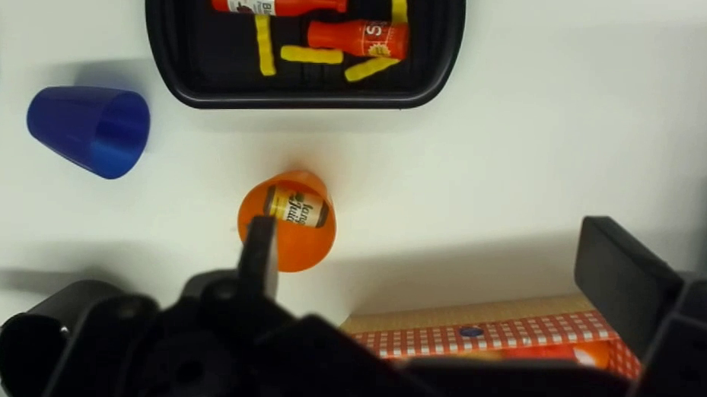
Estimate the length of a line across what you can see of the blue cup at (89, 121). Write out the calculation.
Real size ≈ 6.8 cm
Endpoints: (70, 161), (107, 87)
Apparent size = √((107 − 70)² + (161 − 87)²) = 83 px
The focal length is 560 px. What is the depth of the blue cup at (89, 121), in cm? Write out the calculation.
Depth = focal length × real size ÷ apparent size = 560 × 6.8 ÷ 83 = 45.9 cm
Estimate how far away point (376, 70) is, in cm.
46.2
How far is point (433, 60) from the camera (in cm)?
45.0
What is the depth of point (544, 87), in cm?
46.3
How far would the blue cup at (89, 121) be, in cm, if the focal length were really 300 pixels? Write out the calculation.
Depth = focal length × real size ÷ apparent size = 300 × 6.8 ÷ 83 = 24.6 cm
